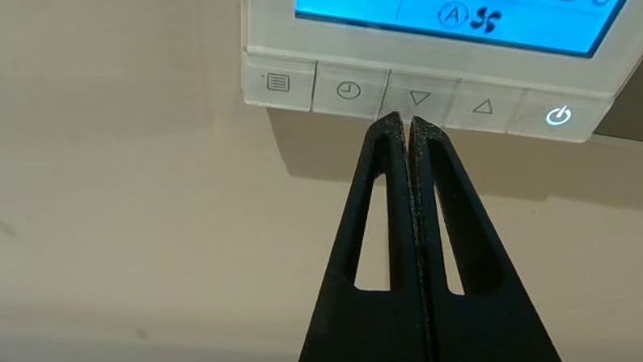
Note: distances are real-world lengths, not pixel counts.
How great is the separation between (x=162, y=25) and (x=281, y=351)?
178 mm

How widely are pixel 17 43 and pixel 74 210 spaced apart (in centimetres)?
6.7

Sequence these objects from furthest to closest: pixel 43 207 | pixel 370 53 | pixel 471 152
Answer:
pixel 43 207, pixel 471 152, pixel 370 53

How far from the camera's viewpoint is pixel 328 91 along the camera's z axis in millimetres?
116

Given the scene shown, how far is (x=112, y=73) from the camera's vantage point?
13.6 cm

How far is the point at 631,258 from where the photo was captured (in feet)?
0.604

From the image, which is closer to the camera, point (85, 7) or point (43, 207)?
point (85, 7)

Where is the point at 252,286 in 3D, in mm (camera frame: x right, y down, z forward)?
(-27, 41, 214)

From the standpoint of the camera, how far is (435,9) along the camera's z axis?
0.326 feet

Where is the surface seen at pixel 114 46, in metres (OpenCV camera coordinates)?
(-0.050, -0.033, 0.130)

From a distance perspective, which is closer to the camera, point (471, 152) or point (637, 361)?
point (471, 152)

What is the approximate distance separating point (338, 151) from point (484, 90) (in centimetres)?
5.1

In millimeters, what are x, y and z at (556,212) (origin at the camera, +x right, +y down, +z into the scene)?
(77, 10, 166)

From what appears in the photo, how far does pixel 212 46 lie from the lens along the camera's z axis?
0.128 metres

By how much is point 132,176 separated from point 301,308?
94 millimetres

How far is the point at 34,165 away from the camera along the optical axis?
16.6 cm

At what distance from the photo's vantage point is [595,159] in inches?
5.75

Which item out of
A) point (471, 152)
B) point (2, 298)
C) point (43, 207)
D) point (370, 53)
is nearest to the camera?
point (370, 53)

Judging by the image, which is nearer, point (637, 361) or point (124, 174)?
point (124, 174)

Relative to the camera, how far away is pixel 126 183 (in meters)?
0.169

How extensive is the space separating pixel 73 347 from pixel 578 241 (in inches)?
9.23

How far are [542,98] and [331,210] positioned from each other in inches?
3.20

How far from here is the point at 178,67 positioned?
13.3cm
